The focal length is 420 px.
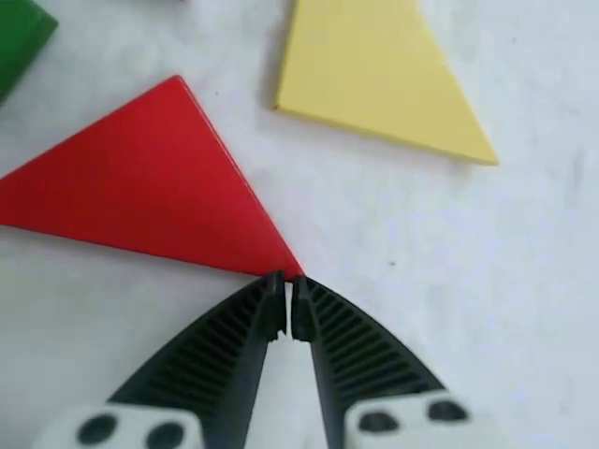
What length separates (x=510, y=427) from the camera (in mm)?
155

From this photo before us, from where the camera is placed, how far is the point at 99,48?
11.6 centimetres

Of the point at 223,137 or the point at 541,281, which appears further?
the point at 541,281

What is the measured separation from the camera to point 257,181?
0.13 meters

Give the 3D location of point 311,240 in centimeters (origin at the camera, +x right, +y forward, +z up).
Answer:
(0.5, 13.3, -0.7)

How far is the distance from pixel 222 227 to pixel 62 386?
6.9 cm

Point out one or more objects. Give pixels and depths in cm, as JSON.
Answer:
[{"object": "yellow triangle", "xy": [374, 75], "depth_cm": 11.8}, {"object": "red triangle", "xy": [141, 186], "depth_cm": 11.3}]

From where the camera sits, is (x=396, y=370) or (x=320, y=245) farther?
(x=320, y=245)

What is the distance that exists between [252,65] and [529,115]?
91 mm

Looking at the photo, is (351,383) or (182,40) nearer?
(351,383)

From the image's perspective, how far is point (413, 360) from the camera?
0.301 feet

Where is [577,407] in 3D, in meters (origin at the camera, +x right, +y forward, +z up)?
(0.106, 0.159, -0.071)

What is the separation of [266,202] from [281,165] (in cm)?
1.2

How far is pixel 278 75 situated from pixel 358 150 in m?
0.03

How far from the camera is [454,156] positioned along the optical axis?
13.7 centimetres

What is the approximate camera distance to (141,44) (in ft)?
0.38

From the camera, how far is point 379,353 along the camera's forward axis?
9.4cm

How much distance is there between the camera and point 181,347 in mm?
95
